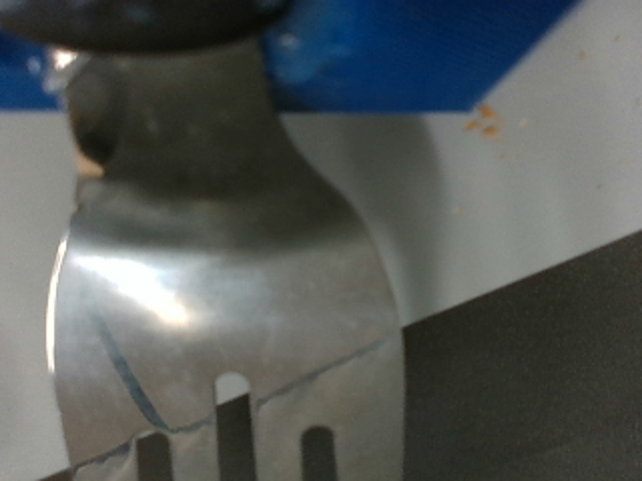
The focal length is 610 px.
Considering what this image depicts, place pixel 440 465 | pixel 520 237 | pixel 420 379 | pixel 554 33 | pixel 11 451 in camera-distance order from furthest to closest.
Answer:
pixel 420 379 → pixel 440 465 → pixel 11 451 → pixel 520 237 → pixel 554 33

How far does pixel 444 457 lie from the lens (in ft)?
0.901

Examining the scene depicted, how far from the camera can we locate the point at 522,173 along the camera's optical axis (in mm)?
111

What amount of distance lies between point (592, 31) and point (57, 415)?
132 mm

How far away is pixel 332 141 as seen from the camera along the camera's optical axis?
102mm

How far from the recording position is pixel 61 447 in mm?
146

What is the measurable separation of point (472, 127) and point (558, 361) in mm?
213

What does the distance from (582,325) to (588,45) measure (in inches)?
8.81

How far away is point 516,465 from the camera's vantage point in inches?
10.20

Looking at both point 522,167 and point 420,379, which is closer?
point 522,167

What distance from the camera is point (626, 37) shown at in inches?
3.86

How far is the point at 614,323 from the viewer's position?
28.8 cm

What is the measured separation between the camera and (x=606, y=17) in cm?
9.6

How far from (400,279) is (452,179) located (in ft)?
0.080

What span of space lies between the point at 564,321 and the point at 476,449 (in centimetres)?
7.8

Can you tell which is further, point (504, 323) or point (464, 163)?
point (504, 323)

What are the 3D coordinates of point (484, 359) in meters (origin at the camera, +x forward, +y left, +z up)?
(0.304, -0.076, -0.060)

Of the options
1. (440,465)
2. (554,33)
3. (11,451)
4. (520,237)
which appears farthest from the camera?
(440,465)

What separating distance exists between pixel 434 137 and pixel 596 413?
0.204m

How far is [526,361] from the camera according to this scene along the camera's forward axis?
0.293 metres

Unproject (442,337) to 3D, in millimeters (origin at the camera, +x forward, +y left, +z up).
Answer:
(324, -59, -53)

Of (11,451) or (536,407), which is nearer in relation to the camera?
(11,451)

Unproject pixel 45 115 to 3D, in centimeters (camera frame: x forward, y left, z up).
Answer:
(9.6, 4.4, 1.9)
